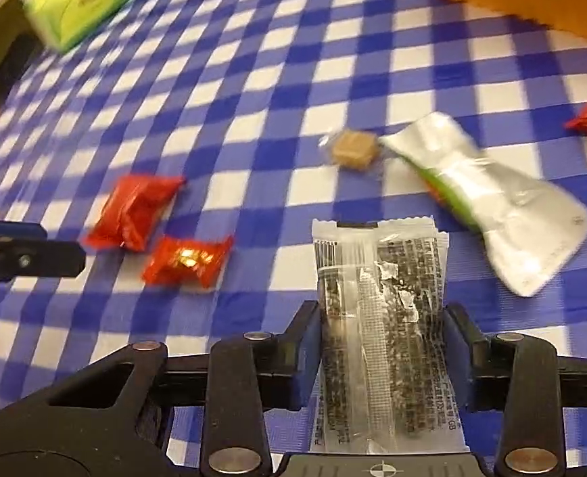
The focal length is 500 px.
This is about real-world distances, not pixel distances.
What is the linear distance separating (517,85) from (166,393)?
0.916ft

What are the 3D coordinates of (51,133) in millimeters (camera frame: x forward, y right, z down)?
(461, -247, -98)

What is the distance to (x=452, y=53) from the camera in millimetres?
320

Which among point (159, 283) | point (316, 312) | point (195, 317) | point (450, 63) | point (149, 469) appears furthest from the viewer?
point (450, 63)

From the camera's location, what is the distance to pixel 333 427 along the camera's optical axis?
0.440 feet

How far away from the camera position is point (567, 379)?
0.08 m

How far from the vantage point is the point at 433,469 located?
0.189ft

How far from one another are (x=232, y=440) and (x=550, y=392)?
0.161 feet

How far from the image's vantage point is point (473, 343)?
0.325ft

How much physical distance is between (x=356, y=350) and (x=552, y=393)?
0.235 ft

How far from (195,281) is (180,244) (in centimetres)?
2.2

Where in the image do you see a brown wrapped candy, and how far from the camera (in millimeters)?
(354, 149), 282 millimeters

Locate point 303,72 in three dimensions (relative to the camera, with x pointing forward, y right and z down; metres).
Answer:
(0.362, 0.006, -0.122)

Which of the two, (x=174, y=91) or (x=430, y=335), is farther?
(x=174, y=91)

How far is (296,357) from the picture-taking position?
100mm

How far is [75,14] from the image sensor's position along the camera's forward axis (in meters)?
0.58

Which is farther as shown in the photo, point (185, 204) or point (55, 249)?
point (185, 204)

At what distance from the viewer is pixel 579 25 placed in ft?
0.91
